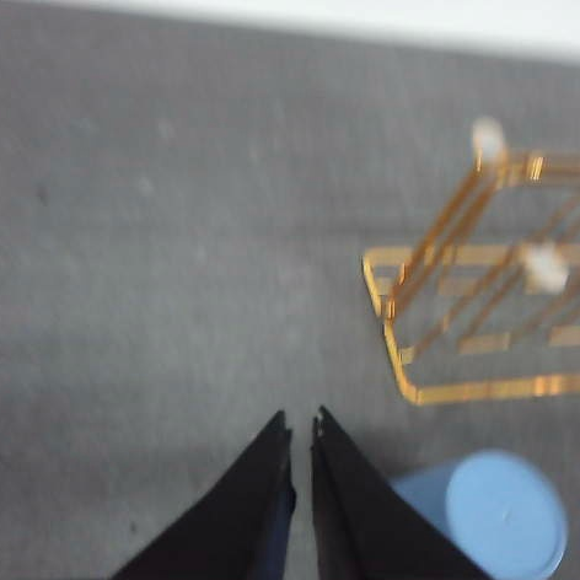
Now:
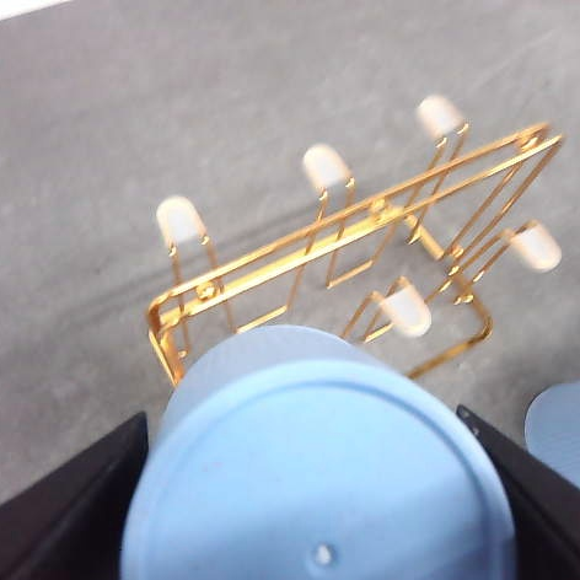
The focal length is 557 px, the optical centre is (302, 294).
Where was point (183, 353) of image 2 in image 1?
[388, 285]
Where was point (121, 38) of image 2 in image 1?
[391, 64]
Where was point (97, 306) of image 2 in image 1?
[328, 227]
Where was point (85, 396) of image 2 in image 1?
[302, 284]
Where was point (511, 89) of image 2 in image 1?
out of view
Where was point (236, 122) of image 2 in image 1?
[468, 146]
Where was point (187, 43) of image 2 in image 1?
[441, 84]
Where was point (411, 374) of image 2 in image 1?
out of view
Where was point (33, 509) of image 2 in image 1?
on the gripper
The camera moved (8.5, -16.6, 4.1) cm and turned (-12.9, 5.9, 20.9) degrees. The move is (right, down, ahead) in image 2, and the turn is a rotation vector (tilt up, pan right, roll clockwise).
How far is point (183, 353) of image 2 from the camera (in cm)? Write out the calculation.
Match in image 1: (388, 285)
Lens distortion: small
Without the rotation = (388, 285) rotated by (12.9, -5.9, -20.9) degrees = (301, 140)
Parallax in y = 140 - 353 = -213 px
Pixels from centre = 140 - 294 = -154 px
Depth = (focal length · move down - pixels from centre · move ahead) / parallax = (557 · (-16.6) - (-154) · 4.1) / (-213) = (-9246.2 - (-631.4)) / (-213) = -8614.8 / (-213) = 40.4 cm
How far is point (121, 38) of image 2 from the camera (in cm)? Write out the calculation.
Match in image 1: (391, 64)
Lens distortion: small
Without the rotation = (391, 64) rotated by (12.9, -5.9, -20.9) degrees = (218, -106)
Parallax in y = -106 - 38 = -144 px
Pixels from centre = -106 - 294 = -400 px
Depth = (focal length · move down - pixels from centre · move ahead) / parallax = (557 · (-16.6) - (-400) · 4.1) / (-144) = (-9246.2 - (-1640)) / (-144) = -7606.2 / (-144) = 52.8 cm
